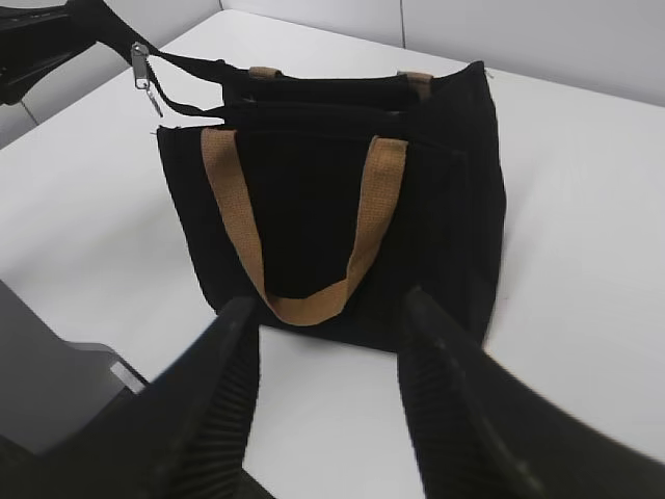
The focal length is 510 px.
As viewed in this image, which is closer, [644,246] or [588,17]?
[644,246]

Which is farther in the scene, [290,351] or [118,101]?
[118,101]

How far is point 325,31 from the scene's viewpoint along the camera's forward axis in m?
0.867

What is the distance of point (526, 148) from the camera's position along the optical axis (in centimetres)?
57.6

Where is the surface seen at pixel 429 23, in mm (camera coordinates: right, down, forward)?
(136, -299, 740)

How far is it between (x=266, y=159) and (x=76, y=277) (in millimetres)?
350

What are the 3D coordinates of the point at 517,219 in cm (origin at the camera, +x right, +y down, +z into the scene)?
(18.1, -1.0, 50.5)

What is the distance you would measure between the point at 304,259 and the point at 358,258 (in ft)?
0.175

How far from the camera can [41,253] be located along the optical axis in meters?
0.633

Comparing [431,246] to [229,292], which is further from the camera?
[229,292]

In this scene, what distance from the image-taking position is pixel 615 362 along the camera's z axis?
15.36 inches

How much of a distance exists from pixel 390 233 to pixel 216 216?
0.475 ft

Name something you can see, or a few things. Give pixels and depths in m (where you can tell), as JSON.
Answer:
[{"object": "grey block", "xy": [52, 386]}, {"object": "bag", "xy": [436, 208], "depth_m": 0.346}]

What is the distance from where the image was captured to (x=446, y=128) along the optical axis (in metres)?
0.338

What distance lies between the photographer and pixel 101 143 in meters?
0.773

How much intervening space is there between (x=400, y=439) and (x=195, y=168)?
0.259 metres

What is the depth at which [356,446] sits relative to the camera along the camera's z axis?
0.395 meters

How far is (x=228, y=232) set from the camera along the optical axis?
413mm
